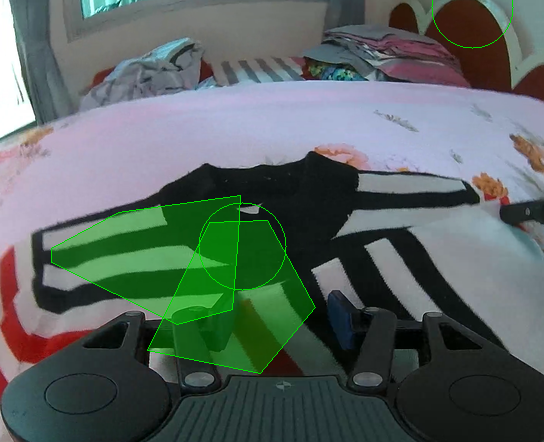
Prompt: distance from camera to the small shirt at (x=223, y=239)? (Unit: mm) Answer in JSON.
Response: {"estimate_mm": 192}

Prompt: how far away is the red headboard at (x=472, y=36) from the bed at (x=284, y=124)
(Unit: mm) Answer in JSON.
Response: {"estimate_mm": 1351}

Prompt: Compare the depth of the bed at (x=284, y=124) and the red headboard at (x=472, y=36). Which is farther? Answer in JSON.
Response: {"estimate": "red headboard"}

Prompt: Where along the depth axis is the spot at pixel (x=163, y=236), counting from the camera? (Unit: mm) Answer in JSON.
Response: {"estimate_mm": 193}

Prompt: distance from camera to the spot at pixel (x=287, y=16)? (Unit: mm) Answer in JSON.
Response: {"estimate_mm": 1411}

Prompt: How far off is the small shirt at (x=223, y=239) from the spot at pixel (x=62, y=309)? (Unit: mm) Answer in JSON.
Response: {"estimate_mm": 124}

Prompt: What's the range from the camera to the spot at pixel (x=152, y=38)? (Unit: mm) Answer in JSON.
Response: {"estimate_mm": 1291}

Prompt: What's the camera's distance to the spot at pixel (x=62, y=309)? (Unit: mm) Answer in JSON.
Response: {"estimate_mm": 146}

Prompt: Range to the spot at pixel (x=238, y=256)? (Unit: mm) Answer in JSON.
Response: {"estimate_mm": 184}

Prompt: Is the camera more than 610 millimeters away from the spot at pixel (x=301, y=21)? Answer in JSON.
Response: {"estimate": true}

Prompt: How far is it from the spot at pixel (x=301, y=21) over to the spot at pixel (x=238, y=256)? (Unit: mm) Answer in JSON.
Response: {"estimate_mm": 1782}

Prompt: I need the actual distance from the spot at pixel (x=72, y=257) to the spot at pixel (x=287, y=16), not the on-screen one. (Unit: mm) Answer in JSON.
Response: {"estimate_mm": 1778}

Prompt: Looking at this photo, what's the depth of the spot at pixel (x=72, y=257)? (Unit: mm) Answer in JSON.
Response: {"estimate_mm": 175}

